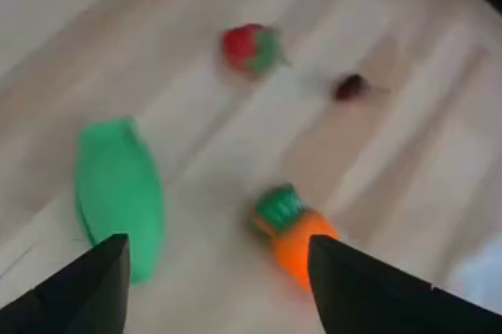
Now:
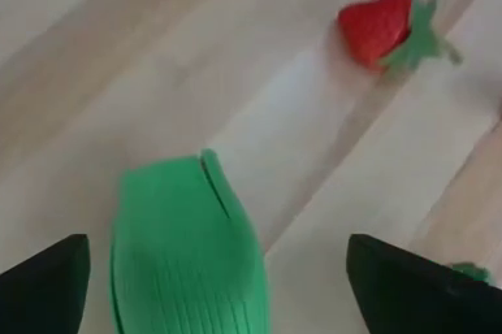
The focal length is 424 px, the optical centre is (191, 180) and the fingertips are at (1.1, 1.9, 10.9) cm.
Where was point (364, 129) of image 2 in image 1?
[236, 109]
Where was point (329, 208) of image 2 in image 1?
[213, 160]
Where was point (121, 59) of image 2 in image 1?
[84, 64]
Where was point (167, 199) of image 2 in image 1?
[103, 142]
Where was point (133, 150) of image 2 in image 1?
[90, 121]
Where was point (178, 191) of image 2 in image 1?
[109, 138]
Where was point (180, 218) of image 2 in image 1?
[109, 152]
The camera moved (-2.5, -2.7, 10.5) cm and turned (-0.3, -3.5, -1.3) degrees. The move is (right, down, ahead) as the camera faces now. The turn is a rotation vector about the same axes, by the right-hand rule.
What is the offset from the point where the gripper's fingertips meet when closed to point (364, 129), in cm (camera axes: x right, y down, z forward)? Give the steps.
Match in image 1: (236, 109)
Lens distortion: small
With the camera's turn undone = (236, 109) rotated by (0.3, 3.5, 1.3) degrees = (264, 107)
Shift in x = 264 - 364 = -100 px
Pixels from centre = 264 - 191 = 73 px
Depth = (focal length · move right - pixels from centre · move ahead) / shift = (424 · (-2.5) - 73 · 10.5) / (-100) = (-1060 - 766.5) / (-100) = -1826.5 / (-100) = 18.3 cm
Right of the camera = (x - centre x) · depth / focal length = (364 - 191) · 18.3 / 424 = 7.5 cm
Down from the camera = (y - centre y) · depth / focal length = (129 - 180) · 18.3 / 424 = -2.2 cm
Offset = (right, down, depth) - fingertips = (7.5, -2.2, 18.3) - (1.1, 1.9, 10.9) = (6.4, -4.1, 7.4) cm
Would the fingertips close on that exact spot? no
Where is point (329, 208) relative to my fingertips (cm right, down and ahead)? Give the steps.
Match in image 1: (213, 160)
Lens distortion: small
With the camera's turn undone = (213, 160) rotated by (0.3, 3.5, 1.3) degrees = (240, 158)
Shift in x = 240 - 329 = -89 px
Pixels from centre = 240 - 191 = 49 px
Depth = (focal length · move right - pixels from centre · move ahead) / shift = (424 · (-2.5) - 49 · 10.5) / (-89) = (-1060 - 514.5) / (-89) = -1574.5 / (-89) = 17.7 cm
Right of the camera = (x - centre x) · depth / focal length = (329 - 191) · 17.7 / 424 = 5.8 cm
Down from the camera = (y - centre y) · depth / focal length = (208 - 180) · 17.7 / 424 = 1.2 cm
Offset = (right, down, depth) - fingertips = (5.8, 1.2, 17.7) - (1.1, 1.9, 10.9) = (4.7, -0.7, 6.8) cm
Would the fingertips close on that exact spot? no
